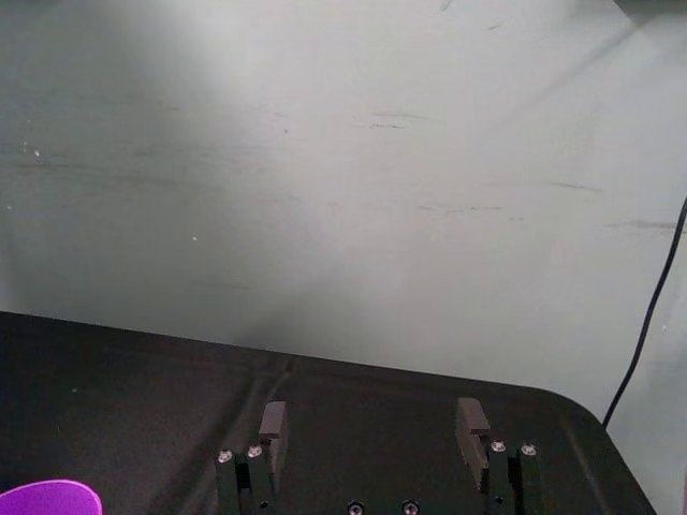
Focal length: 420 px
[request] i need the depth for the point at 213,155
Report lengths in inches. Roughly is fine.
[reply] 29
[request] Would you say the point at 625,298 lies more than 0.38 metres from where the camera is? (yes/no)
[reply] Yes.
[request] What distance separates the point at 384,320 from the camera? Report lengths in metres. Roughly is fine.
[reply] 0.77
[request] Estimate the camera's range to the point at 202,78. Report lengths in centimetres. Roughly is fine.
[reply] 71
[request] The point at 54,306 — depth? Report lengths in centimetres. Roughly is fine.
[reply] 90
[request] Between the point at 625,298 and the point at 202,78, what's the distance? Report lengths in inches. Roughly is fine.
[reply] 31
